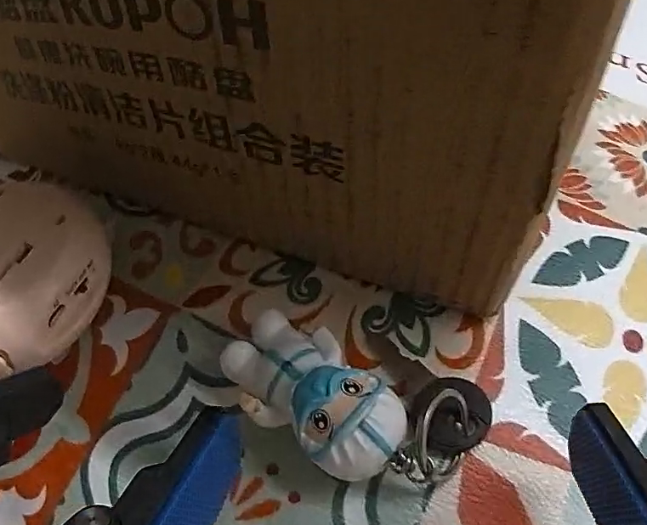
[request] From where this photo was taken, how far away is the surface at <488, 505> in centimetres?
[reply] 12.1 centimetres
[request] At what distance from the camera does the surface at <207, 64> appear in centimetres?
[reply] 11.1 centimetres
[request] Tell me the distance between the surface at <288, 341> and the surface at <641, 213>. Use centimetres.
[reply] 14.4 centimetres
